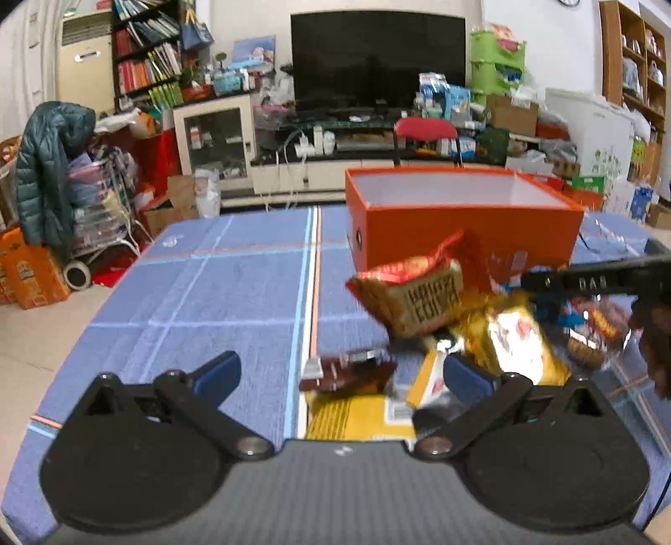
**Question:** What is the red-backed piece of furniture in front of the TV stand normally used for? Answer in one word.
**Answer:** Sitting

**Question:** How far away does the red-and-gold packet at x=419, y=293 sit from the point where this was shot? In inches, please.
**Answer:** approx. 9.3 in

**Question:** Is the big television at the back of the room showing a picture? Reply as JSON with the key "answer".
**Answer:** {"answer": "no"}

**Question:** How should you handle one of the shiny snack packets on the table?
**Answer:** Grip it gently by an edge so you don't burst the packet or crush what's inside.

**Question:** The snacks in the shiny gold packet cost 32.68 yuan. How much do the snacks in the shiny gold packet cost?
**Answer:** The snacks in the shiny gold packet cost 32.68 yuan.

**Question:** What's the as-the-crow-flies distance from the red chair at x=425, y=134 to pixel x=498, y=98? In inches, please.
**Answer:** approx. 25.7 in

